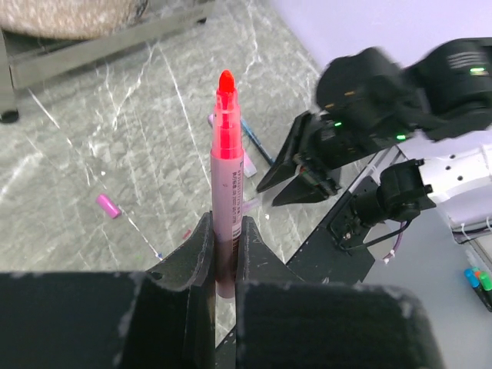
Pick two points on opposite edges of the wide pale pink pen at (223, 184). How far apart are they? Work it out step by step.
Real size ≈ 1.0 cm
Edge pixels: (211, 184), (242, 184)
Apparent size = 242 − 211 = 31 px
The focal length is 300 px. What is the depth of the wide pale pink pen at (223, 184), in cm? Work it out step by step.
Distance from the camera = focal length × real size / apparent size = 300 × 1.0 / 31 = 9.7 cm
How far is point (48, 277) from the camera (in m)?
0.034
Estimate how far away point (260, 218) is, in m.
0.469
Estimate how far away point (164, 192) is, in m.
0.406
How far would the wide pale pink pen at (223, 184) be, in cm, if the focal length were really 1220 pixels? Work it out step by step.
Distance from the camera = focal length × real size / apparent size = 1220 × 1.0 / 31 = 39.4 cm
